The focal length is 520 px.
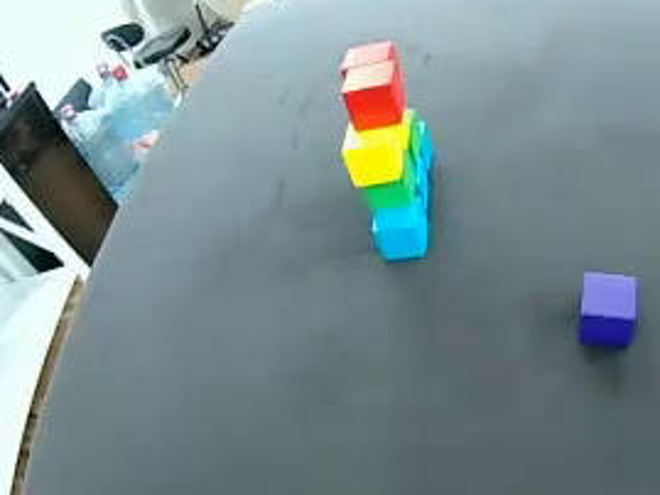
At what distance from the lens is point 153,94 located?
2.071 meters

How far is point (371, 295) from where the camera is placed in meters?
0.343

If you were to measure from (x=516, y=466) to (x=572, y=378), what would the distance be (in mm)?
60

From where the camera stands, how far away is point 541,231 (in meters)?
0.329

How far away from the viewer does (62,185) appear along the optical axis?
1788 millimetres

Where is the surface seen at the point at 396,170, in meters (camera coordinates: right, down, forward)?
(0.039, -0.047, 0.312)

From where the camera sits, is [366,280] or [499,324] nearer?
[499,324]

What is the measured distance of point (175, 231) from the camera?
0.479 metres

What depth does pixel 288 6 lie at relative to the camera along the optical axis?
2.703 ft

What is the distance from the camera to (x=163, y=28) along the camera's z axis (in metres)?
2.846

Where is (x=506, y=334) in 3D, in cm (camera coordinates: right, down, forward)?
(10.3, 5.1, 28.7)

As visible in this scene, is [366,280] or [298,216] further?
[298,216]

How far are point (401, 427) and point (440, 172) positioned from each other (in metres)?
0.210

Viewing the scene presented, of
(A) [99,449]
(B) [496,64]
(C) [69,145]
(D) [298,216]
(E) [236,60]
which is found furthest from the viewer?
(C) [69,145]

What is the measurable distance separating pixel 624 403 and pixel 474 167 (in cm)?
22.1

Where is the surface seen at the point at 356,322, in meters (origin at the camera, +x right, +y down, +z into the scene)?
(0.017, 0.048, 0.333)

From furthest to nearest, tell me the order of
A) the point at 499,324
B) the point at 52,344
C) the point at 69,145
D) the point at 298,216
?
the point at 69,145 → the point at 52,344 → the point at 298,216 → the point at 499,324

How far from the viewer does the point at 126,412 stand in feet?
1.175

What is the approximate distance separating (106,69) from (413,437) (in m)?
2.351

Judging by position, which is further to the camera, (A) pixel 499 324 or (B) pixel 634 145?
(B) pixel 634 145

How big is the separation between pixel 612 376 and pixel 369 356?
0.477ft

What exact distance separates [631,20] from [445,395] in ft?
1.651

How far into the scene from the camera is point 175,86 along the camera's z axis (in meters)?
2.487
